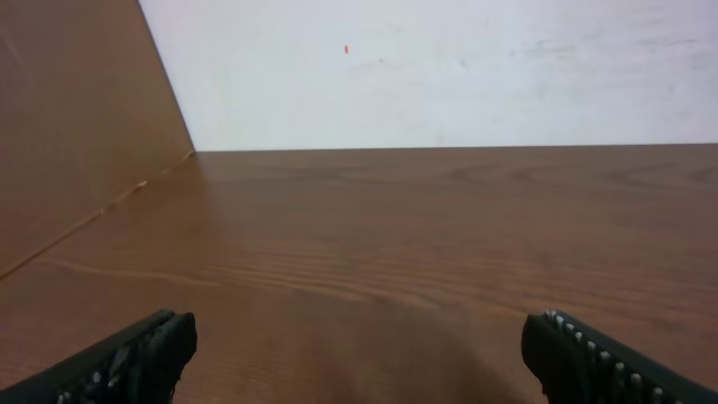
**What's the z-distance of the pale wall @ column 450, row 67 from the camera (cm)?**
54.7 cm

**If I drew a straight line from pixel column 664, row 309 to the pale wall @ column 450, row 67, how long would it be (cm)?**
40.2 cm

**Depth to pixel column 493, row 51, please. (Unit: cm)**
52.2 cm

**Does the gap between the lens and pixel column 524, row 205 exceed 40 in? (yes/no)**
No

